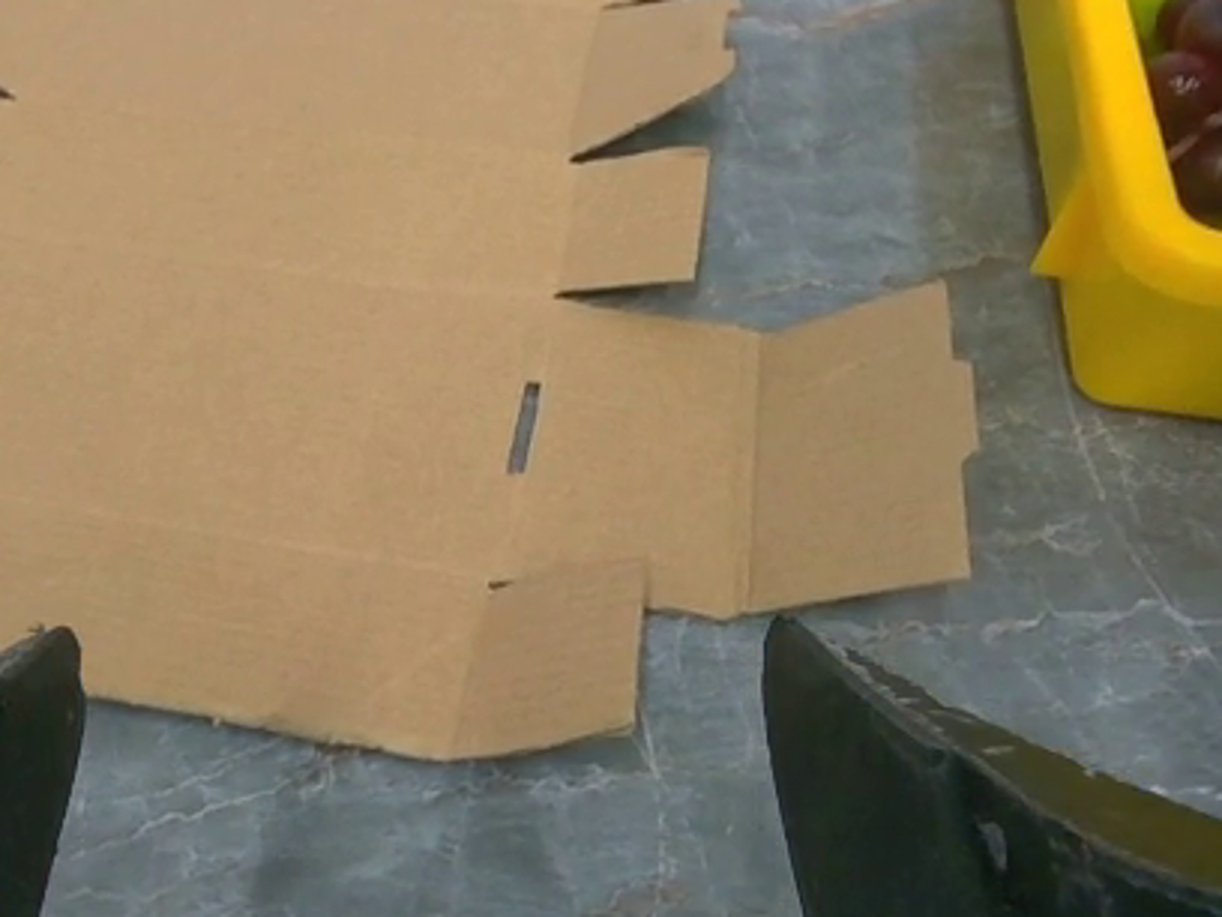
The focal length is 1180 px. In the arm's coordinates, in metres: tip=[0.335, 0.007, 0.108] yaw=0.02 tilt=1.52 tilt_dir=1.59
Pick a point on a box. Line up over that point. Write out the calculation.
Box: at (1193, 319)
Where the gripper would land: (436, 914)
Gap right in the picture ~ 0.170 m
Gap up in the picture ~ 0.117 m
Picture right, in the arm's axes = (cos(yaw), sin(yaw)) = (cos(0.02), sin(0.02)) = (1.000, 0.020)
Picture up, in the arm's axes = (-sin(yaw), cos(yaw)) = (-0.020, 1.000)
Move = gap right * picture right + gap up * picture up = 0.170 * (1.000, 0.020) + 0.117 * (-0.020, 1.000) = (0.168, 0.120) m
Target = tip + move = (0.335, 0.007) + (0.168, 0.120) = (0.503, 0.127) m
Length of the move = sqrt(0.168**2 + 0.120**2) = 0.206 m
Lined up before moving (within 0.02 m)? 0.206 >= 0.02, so no
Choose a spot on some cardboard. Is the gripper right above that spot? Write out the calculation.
Cardboard: at (235, 385)
Where the gripper would land: (436, 914)
Gap right in the picture ~ -0.051 m
Gap up in the picture ~ 0.135 m
Picture right, in the arm's axes = (cos(yaw), sin(yaw)) = (cos(0.02), sin(0.02)) = (1.000, 0.020)
Picture up, in the arm's axes = (-sin(yaw), cos(yaw)) = (-0.020, 1.000)
Move = gap right * picture right + gap up * picture up = -0.051 * (1.000, 0.020) + 0.135 * (-0.020, 1.000) = (-0.054, 0.134) m
Target = tip + move = (0.335, 0.007) + (-0.054, 0.134) = (0.281, 0.141) m
Length of the move = sqrt((-0.054)**2 + 0.134**2) = 0.144 m
Lined up (within 0.02 m)? 0.144 >= 0.02, so no
